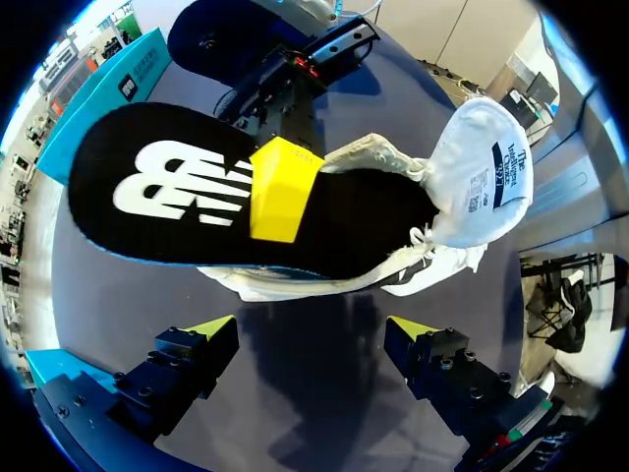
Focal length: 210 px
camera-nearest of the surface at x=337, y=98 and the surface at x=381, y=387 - the surface at x=381, y=387
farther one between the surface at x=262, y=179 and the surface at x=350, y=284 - the surface at x=350, y=284
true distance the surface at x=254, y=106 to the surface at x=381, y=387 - 272 mm
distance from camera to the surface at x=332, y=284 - 112 mm
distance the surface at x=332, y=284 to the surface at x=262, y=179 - 67 mm
